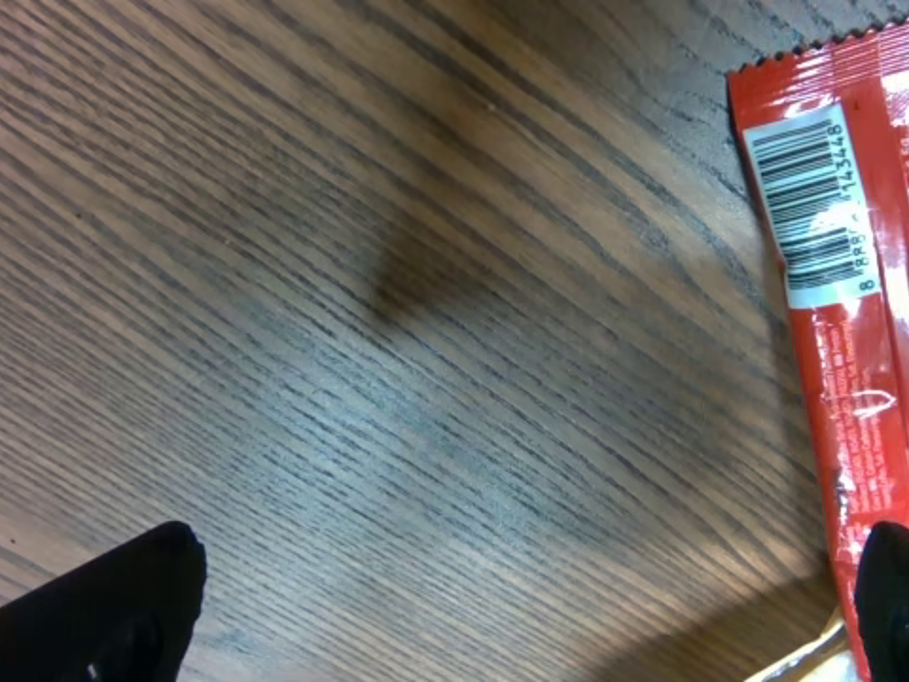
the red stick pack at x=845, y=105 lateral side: Right.
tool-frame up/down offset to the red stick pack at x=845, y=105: 6.3 centimeters up.
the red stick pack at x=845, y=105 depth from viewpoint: 10.2 centimeters.
